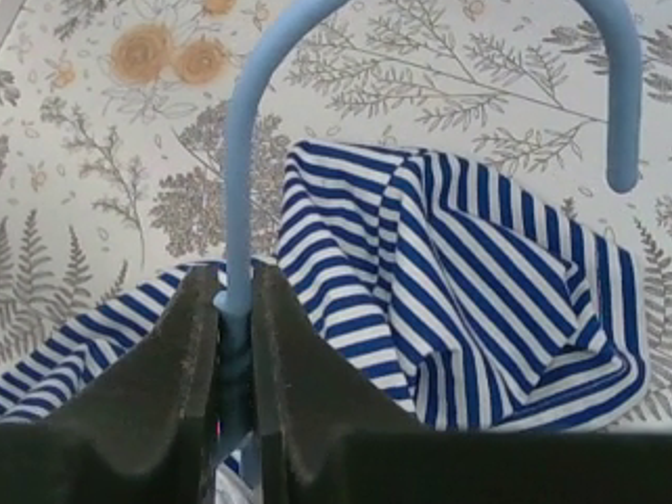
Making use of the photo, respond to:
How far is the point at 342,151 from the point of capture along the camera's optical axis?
0.377 metres

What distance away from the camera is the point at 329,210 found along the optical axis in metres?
0.359

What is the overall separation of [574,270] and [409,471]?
0.331 meters

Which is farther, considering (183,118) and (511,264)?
(183,118)

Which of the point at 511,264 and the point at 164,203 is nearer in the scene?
the point at 511,264

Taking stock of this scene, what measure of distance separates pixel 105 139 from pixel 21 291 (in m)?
0.097

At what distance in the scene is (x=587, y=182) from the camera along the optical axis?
380mm

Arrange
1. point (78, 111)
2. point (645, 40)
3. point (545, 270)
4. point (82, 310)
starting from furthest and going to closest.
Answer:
1. point (78, 111)
2. point (82, 310)
3. point (645, 40)
4. point (545, 270)

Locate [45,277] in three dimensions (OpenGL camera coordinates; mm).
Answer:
(-160, -14, -442)

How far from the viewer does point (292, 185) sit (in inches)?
14.66

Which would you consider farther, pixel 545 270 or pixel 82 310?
pixel 82 310

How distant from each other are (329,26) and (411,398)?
0.700 ft

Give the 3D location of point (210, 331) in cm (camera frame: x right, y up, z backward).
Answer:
(-1.7, -1.0, -10.9)

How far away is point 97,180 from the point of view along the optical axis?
45.0 centimetres

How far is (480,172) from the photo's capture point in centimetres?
36.9

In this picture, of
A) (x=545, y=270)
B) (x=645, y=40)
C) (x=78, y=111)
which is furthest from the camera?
(x=78, y=111)

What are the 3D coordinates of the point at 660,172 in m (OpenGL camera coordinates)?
(0.140, 0.035, -0.373)

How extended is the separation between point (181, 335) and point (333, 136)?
12.64 inches

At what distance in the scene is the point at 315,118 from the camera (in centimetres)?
42.4

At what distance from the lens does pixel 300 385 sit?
9.1 centimetres

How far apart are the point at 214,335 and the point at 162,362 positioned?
15mm

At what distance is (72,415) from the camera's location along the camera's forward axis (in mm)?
80

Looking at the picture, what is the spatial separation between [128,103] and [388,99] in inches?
5.95
